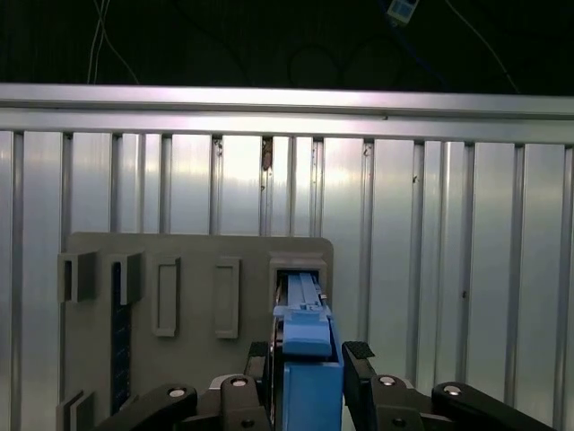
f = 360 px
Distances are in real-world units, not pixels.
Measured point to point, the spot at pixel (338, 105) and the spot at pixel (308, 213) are 88 mm apart.
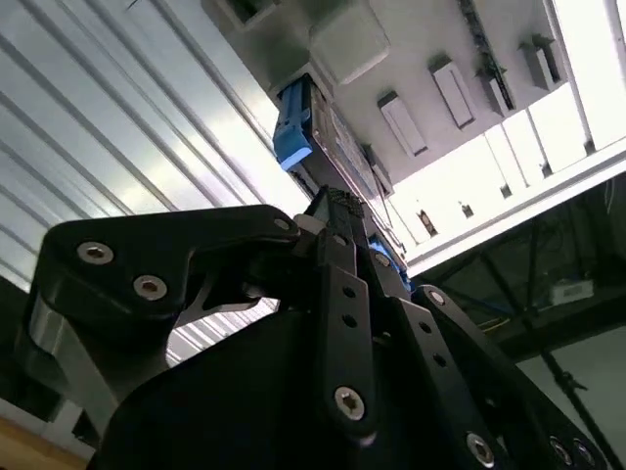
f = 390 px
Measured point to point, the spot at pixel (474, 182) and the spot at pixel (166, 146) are 292 mm apart.
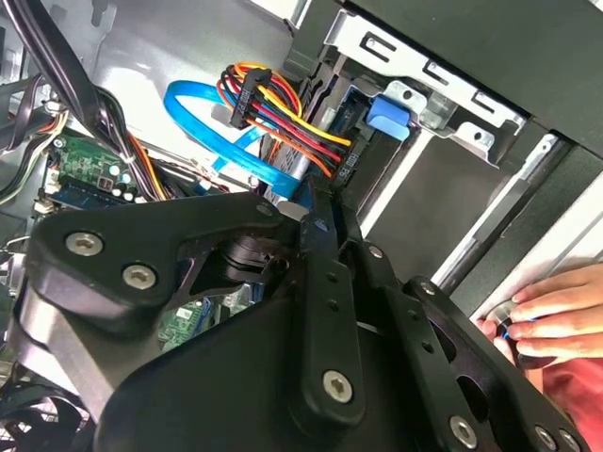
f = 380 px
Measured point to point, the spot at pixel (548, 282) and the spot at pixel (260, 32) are 387 mm apart.
